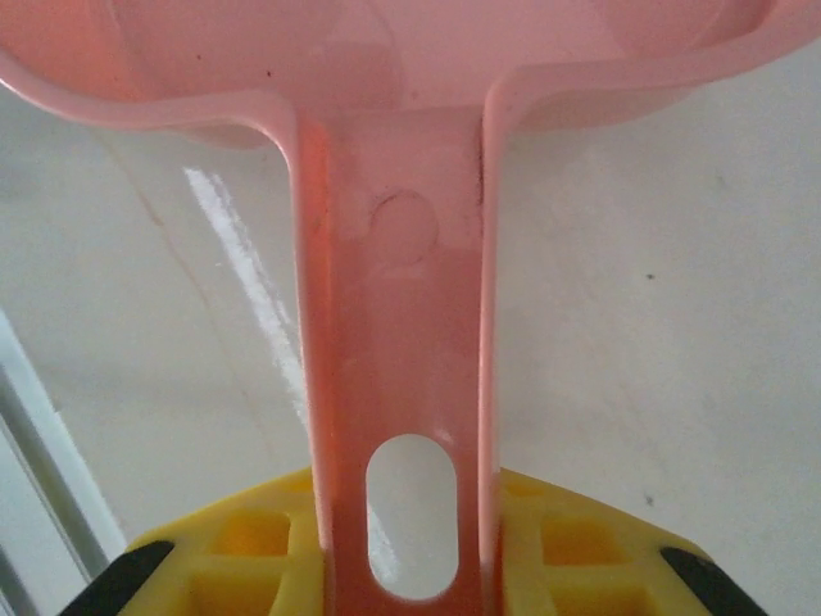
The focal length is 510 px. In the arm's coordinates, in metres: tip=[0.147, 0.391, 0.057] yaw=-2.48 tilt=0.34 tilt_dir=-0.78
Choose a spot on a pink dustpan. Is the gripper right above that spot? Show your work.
Pink dustpan: at (414, 240)
Going straight down, the gripper lands at: (421, 413)
Error right in the image ≈ 0.001 m
Error up in the image ≈ 0.045 m
Image right, in the arm's axes = (cos(yaw), sin(yaw)) = (cos(-2.48), sin(-2.48)) = (-0.789, -0.614)
Image up, in the arm's axes = (-sin(yaw), cos(yaw)) = (0.614, -0.789)
Move = error right × image right + error up × image up = 0.001 × (-0.789, -0.614) + 0.045 × (0.614, -0.789) = (0.027, -0.036) m
Target = tip + move = (0.147, 0.391) + (0.027, -0.036) = (0.174, 0.355) m
Distance to move = √(0.027² + (-0.036)²) = 0.045 m
Lined up (within 0.02 m)? 0.045 ≥ 0.02, so no
